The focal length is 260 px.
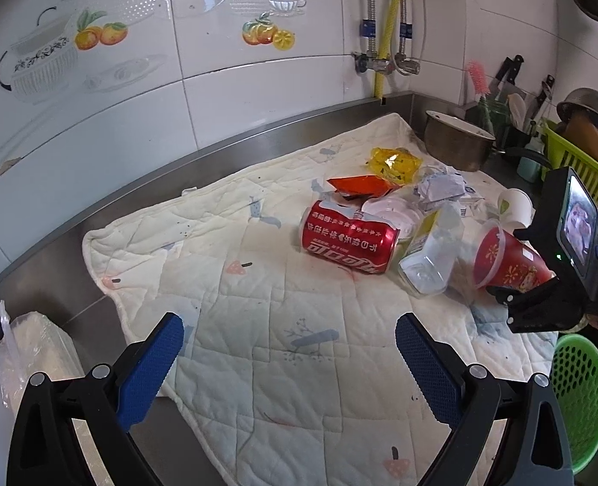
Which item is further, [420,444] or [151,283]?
[151,283]

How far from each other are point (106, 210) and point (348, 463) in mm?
372

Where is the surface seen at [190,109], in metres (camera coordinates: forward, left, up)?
(0.298, 0.144, 0.178)

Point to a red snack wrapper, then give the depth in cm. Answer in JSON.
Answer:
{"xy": [355, 185], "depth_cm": 37.8}

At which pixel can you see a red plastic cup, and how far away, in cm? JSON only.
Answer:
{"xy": [505, 264], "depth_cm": 22.9}

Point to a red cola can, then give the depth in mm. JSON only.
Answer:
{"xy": [347, 238], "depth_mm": 287}

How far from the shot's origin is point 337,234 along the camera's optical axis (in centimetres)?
29.2

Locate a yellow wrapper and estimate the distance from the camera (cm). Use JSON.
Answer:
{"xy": [394, 163], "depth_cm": 43.6}

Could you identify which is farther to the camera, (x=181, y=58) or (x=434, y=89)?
(x=434, y=89)

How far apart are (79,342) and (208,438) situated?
23.1 cm

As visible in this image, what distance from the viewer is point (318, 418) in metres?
0.194

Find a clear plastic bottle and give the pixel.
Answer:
(433, 256)

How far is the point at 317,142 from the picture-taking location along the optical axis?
464 mm

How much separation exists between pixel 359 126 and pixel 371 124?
4.2 centimetres

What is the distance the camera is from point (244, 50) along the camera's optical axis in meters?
0.297

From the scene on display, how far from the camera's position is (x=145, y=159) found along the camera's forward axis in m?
0.290

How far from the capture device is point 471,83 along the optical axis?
0.509 metres

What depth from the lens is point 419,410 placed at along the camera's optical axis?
0.622 feet

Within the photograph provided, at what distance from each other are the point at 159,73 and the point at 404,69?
54.1 centimetres

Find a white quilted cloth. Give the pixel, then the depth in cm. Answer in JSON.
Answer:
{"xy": [244, 306], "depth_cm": 28.2}

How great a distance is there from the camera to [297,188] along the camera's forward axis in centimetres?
44.8

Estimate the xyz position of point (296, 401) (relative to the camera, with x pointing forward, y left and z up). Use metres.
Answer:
(0.206, 0.001, -0.142)
